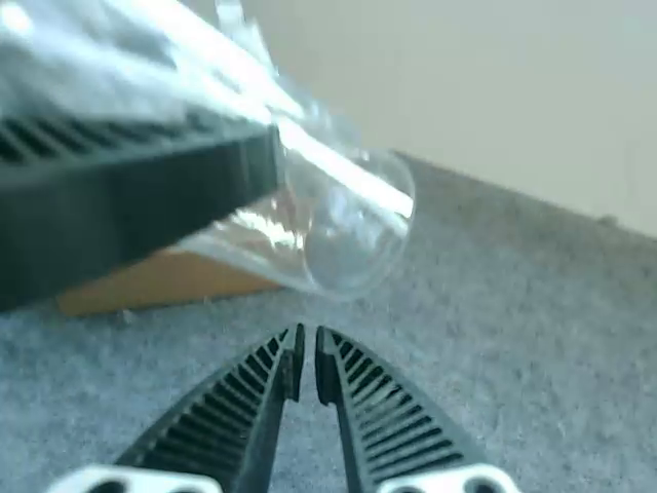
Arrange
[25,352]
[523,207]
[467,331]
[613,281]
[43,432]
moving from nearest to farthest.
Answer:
[43,432]
[25,352]
[467,331]
[613,281]
[523,207]

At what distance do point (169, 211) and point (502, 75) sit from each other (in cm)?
39.4

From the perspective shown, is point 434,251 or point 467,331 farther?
point 434,251

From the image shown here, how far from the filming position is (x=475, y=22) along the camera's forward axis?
38.2 centimetres

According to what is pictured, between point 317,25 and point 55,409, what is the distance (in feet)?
1.286

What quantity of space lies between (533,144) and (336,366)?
0.364 metres

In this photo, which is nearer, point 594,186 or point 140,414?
point 140,414

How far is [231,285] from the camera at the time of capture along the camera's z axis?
0.282 metres

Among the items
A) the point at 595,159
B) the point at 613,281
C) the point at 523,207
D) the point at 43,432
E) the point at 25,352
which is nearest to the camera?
the point at 43,432

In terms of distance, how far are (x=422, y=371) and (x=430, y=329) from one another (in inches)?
1.39

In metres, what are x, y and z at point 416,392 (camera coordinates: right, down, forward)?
(0.016, 0.031, 0.098)

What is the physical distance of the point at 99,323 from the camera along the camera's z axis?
0.262m

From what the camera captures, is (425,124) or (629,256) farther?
(425,124)

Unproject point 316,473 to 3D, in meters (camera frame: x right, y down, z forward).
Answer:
(-0.011, 0.103, 0.210)

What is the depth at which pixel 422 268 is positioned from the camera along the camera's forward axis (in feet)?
1.119

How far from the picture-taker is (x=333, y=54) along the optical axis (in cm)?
46.2

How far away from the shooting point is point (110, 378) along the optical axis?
236mm

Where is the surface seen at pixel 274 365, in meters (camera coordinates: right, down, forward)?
(-0.016, 0.028, 0.110)

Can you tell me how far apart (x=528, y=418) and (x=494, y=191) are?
25.3 centimetres

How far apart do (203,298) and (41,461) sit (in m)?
0.113

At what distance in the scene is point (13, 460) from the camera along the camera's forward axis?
199 millimetres

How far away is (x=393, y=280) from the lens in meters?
0.325

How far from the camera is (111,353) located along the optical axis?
0.813 feet
